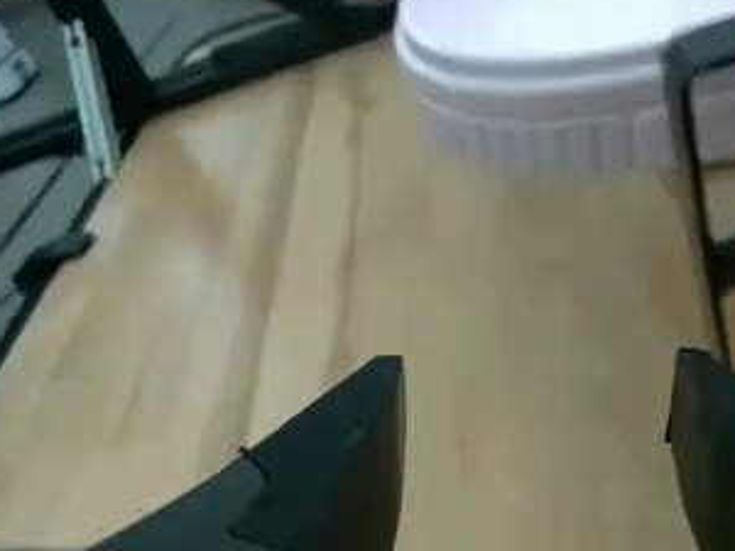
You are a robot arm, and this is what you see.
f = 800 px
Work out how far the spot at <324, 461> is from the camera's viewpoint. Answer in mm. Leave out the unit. 73
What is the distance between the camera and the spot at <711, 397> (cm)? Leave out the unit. 8.6
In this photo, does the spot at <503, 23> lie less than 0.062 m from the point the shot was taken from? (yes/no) No.
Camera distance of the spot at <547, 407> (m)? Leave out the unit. 0.300
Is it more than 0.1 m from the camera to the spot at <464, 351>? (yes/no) Yes.
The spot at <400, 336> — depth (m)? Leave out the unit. 0.373
